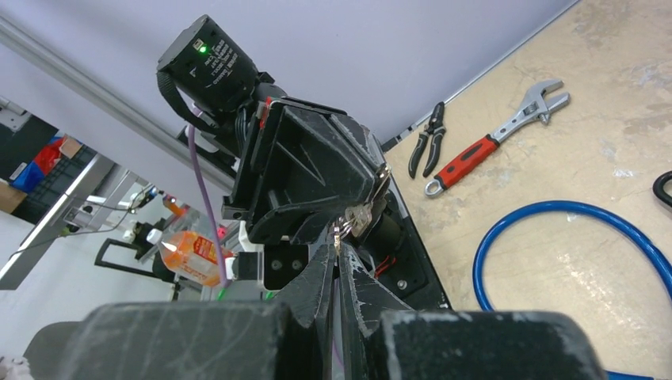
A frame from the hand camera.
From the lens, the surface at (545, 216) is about 42.1 centimeters away.
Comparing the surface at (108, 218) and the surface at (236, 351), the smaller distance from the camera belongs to the surface at (236, 351).
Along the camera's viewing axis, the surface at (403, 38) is 64.5 centimeters out.
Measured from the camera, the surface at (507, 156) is 50.8 centimeters away.
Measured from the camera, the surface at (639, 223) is 35.2 centimeters away.
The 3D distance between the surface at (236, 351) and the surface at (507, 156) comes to 54.6 centimeters.
